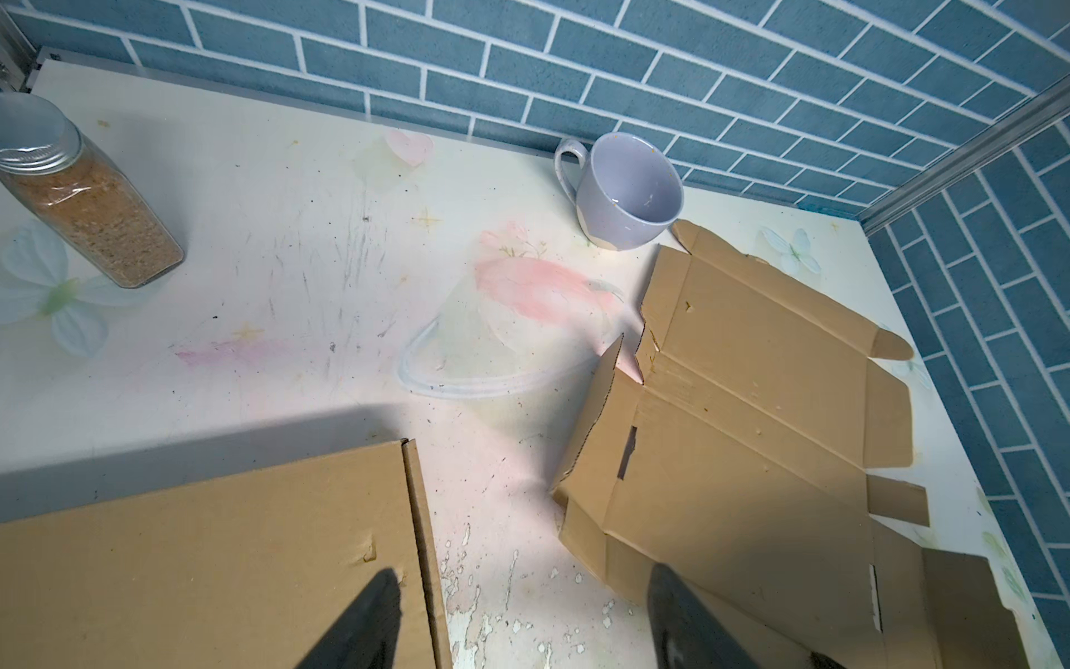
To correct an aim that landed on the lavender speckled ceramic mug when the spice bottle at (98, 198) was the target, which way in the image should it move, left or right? Left
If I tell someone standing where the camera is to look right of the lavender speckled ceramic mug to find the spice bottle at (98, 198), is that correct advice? No
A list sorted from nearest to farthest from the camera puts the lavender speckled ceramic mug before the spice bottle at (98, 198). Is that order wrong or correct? Wrong
